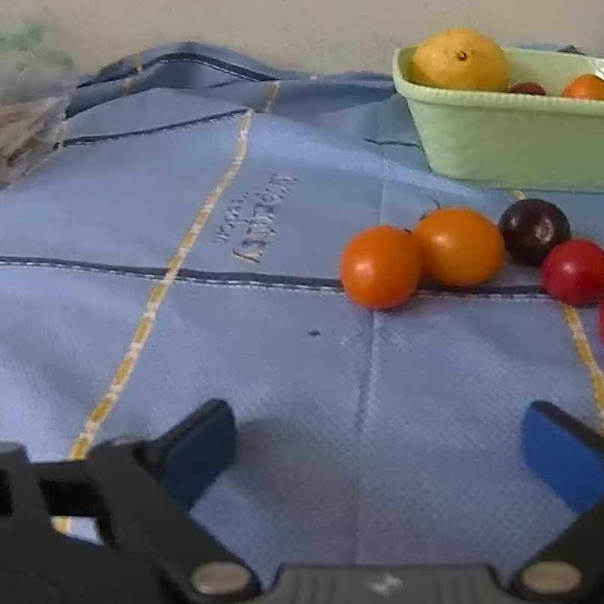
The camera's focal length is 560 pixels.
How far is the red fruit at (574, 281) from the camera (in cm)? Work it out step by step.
Physical size ≈ 2.4 cm
Endpoints: (574, 240), (574, 305)
Apparent size = 305 - 240 = 65 px
Distance from the camera = focal length · physical size / apparent size = 560 · 2.4 / 65 = 20.7 cm
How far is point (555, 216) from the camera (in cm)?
21.3
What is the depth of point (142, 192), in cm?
27.7
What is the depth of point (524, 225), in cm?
21.3
